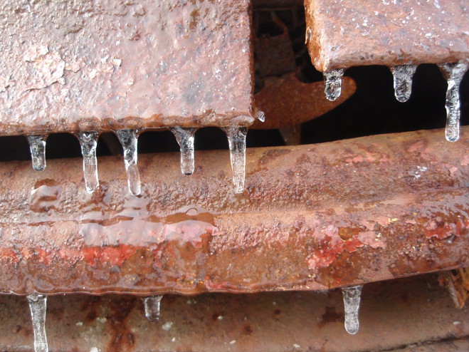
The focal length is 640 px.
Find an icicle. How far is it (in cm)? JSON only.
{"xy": [452, 97], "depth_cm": 24.7}
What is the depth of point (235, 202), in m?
0.254
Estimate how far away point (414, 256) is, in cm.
24.2
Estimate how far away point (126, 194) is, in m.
0.260
